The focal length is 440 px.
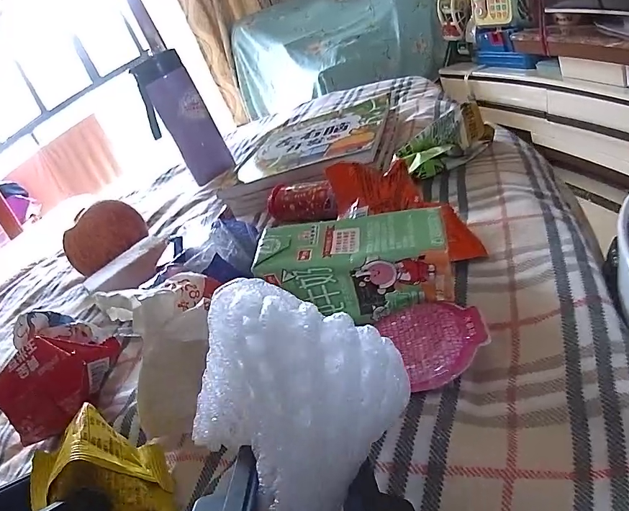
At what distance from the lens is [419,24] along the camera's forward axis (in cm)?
160.4

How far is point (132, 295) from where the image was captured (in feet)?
0.593

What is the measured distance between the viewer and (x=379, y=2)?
65.64 inches

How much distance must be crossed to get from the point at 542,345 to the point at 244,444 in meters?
0.130

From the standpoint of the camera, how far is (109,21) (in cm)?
323.5

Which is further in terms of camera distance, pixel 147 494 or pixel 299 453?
pixel 147 494

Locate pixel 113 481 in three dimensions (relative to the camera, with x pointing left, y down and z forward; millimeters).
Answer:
(80, 86, 145)

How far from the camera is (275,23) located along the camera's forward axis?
1.991 m

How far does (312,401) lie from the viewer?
0.315 feet

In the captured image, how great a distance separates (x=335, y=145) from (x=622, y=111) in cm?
98.0

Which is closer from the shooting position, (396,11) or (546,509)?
(546,509)

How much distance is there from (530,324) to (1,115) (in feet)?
14.182

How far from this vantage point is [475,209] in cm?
26.7

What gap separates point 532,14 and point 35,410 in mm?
1665

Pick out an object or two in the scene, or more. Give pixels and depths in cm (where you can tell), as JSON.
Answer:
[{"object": "white foam fruit net", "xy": [304, 377]}, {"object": "green drink carton", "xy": [354, 262], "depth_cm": 18.4}, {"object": "pink wrapper", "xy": [433, 341], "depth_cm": 17.3}]

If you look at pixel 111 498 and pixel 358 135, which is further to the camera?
pixel 358 135

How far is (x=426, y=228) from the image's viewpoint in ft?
0.612

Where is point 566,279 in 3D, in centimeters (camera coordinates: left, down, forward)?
(-11.6, 0.6, 18.2)
